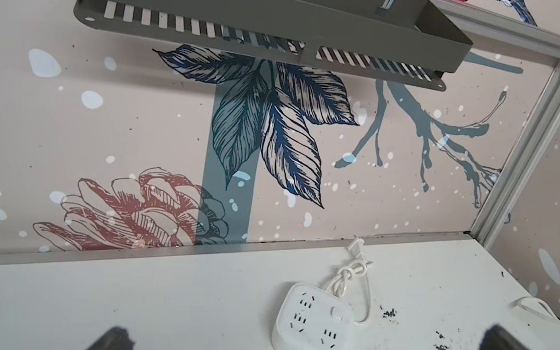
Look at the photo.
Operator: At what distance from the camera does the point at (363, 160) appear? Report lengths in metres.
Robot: ~0.64 m
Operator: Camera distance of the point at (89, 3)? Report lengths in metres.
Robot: ~0.28 m
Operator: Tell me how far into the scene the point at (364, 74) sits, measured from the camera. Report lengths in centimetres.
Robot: ~36 cm
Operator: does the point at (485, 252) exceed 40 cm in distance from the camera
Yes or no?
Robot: Yes
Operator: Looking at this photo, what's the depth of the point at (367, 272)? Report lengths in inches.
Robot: ~24 in
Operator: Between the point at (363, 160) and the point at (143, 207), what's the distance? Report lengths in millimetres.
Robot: ~378 mm
